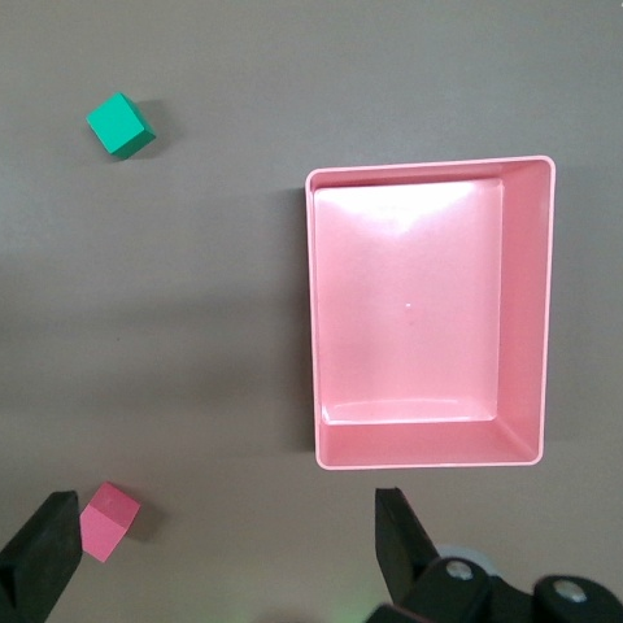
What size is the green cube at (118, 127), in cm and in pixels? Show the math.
Real size ≈ 5.4 cm
Endpoints: (100, 141), (139, 113)
Apparent size = √((139 - 100)² + (141 - 113)²) = 48 px
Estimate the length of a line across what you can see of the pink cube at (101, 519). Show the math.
Real size ≈ 5.9 cm
Endpoints: (86, 509), (124, 535)
Apparent size = √((124 - 86)² + (535 - 509)²) = 46 px
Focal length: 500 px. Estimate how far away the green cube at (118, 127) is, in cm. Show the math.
Depth = focal length × real size / apparent size = 500 × 5.4 / 48 = 56.2 cm
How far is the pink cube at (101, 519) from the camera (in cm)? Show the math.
Depth = focal length × real size / apparent size = 500 × 5.9 / 46 = 64.1 cm
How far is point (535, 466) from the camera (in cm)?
64.3
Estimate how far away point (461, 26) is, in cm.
55.5
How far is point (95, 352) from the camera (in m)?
0.657
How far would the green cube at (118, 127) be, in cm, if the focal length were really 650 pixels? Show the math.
Depth = focal length × real size / apparent size = 650 × 5.4 / 48 = 73.1 cm
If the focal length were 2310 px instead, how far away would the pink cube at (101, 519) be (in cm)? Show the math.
Depth = focal length × real size / apparent size = 2310 × 5.9 / 46 = 296.3 cm
